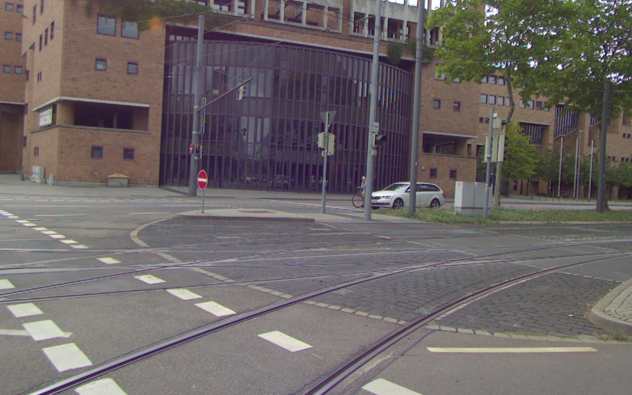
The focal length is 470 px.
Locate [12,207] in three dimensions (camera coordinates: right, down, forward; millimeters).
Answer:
(-10480, 350, 15273)

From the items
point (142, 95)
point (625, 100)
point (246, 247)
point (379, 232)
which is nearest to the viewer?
point (246, 247)

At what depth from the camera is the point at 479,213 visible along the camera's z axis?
71.6ft

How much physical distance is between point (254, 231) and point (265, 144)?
26.2 meters

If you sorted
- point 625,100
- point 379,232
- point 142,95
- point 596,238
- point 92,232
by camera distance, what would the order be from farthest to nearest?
1. point 142,95
2. point 625,100
3. point 596,238
4. point 379,232
5. point 92,232

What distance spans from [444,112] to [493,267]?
4170 cm

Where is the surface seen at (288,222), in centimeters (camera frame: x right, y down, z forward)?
(-87, 75, 1463)

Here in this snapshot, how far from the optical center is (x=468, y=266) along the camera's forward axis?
8.97 meters

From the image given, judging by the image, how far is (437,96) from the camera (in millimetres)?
48080

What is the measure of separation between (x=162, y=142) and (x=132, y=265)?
33033 millimetres

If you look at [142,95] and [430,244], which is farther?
[142,95]

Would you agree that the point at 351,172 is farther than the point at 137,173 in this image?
Yes

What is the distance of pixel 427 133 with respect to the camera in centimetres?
5095

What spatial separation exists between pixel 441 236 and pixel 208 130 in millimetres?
27458

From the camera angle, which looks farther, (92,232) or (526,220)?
(526,220)

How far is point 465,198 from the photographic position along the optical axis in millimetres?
21364

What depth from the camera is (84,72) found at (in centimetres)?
3434

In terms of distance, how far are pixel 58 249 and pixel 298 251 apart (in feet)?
14.7

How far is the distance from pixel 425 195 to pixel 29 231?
1962 centimetres

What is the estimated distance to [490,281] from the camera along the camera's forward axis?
791cm

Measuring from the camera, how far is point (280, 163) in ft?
126

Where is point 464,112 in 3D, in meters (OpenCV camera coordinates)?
(14.97, -8.38, 49.63)

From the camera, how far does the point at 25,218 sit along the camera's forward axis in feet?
40.5
